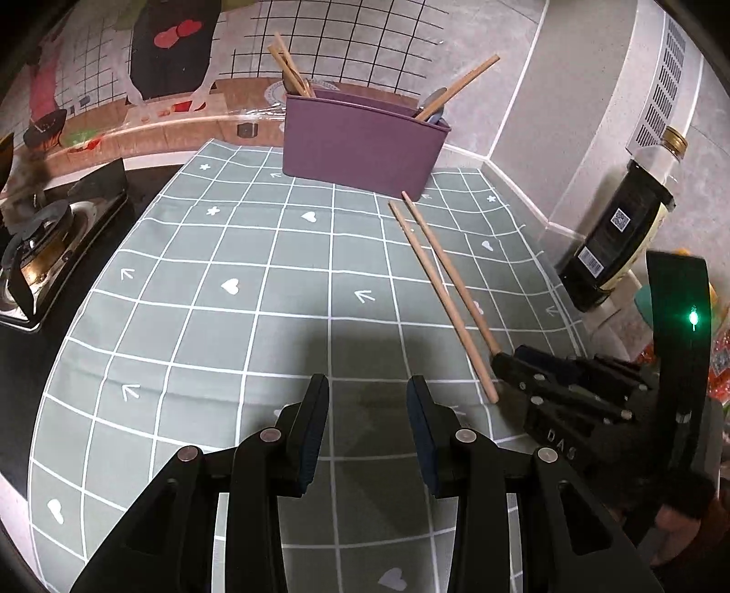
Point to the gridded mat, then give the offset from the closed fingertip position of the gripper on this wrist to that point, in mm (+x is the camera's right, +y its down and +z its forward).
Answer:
(256, 319), offset (-72, -27, 44)

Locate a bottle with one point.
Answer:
(620, 227)

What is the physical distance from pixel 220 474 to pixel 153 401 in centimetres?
9.9

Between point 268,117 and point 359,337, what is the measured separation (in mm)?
356

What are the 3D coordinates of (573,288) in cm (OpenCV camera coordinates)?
(25.2, -2.4, 27.4)

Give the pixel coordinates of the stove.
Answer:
(41, 255)

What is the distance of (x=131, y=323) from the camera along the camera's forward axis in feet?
0.473

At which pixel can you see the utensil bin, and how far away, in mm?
[360, 141], 271 mm

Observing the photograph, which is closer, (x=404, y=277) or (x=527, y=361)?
(x=527, y=361)

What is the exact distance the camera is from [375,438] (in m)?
0.140

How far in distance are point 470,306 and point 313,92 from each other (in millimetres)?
317

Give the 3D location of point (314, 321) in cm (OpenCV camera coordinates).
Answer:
(-3.4, 0.9, 18.4)

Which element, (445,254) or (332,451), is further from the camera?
(445,254)

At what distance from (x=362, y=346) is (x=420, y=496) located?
9.9 cm

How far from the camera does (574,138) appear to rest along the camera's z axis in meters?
0.218

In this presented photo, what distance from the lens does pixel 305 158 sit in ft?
0.962

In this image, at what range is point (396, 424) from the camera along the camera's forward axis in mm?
148

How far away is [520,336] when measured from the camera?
21.8 centimetres

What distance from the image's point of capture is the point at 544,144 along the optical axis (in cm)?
27.1

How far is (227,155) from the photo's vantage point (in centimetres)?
31.0

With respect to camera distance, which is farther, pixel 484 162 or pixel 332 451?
pixel 484 162
